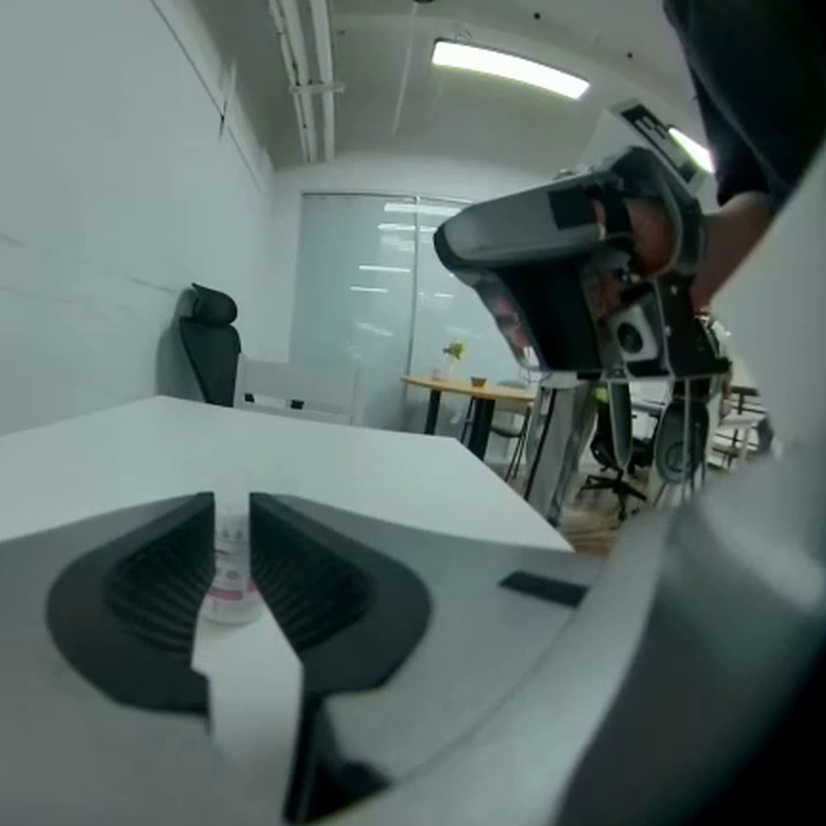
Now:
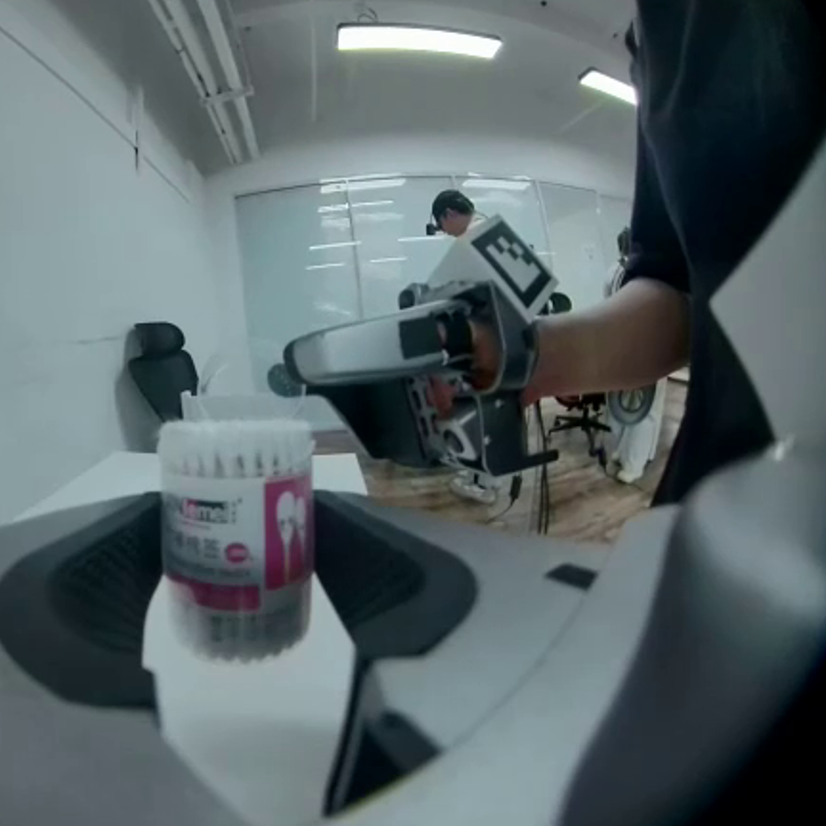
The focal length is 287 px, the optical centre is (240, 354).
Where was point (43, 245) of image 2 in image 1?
[122, 167]
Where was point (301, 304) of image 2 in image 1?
[344, 319]
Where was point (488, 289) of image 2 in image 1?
moved
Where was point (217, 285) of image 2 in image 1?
[268, 278]
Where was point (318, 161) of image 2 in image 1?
[391, 173]
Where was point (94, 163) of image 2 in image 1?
[184, 113]
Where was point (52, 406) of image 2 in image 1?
[91, 336]
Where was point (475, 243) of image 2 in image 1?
moved
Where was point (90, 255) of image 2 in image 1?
[164, 198]
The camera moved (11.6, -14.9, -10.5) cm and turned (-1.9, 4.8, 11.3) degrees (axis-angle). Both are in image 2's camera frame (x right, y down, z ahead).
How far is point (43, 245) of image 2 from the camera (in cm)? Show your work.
In image 1: (122, 167)
Lens distortion: too large to triangulate
Depth by eye ~ 80.0 cm
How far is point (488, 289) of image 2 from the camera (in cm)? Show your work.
In image 1: it moved, so can't triangulate
Depth by eye ~ 12.6 cm
